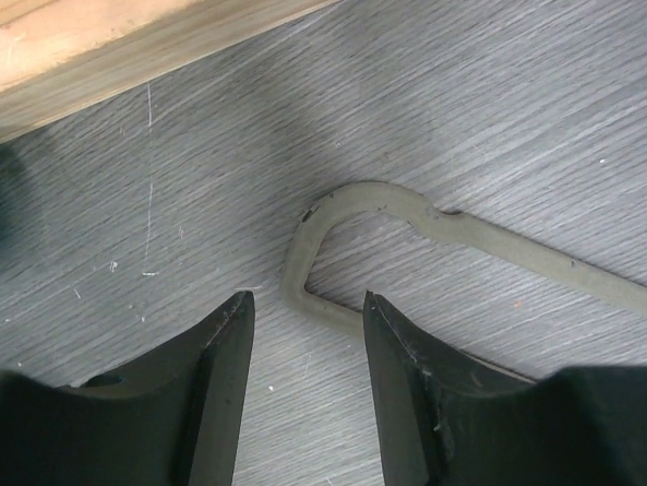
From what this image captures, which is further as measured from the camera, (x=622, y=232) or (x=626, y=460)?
(x=622, y=232)

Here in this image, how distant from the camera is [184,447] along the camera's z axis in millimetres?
71

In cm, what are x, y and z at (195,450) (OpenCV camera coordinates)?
(-2.3, 3.8, 7.7)

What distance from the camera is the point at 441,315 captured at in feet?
0.641

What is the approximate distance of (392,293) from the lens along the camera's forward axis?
194 millimetres

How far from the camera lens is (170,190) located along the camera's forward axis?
0.622ft

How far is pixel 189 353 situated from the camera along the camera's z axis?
9.0 centimetres

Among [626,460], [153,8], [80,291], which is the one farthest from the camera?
[80,291]

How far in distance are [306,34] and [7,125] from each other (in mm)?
123

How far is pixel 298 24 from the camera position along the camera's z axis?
0.555 feet

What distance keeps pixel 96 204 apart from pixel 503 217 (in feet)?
0.593

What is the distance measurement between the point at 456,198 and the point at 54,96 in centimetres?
16.1

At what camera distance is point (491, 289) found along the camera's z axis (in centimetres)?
19.1

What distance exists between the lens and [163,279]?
0.200m

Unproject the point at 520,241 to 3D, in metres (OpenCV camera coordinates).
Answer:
(0.083, 0.000, 0.182)

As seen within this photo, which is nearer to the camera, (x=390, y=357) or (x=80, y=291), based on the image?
(x=390, y=357)

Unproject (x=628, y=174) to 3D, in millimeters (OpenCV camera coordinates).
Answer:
(124, -28, 175)

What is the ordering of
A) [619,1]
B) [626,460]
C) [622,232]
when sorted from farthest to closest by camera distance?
[622,232]
[619,1]
[626,460]

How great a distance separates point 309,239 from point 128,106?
9.6 centimetres

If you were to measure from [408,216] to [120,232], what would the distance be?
0.131 meters

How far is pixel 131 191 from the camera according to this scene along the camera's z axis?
0.626ft

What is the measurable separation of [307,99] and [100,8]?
0.259 ft
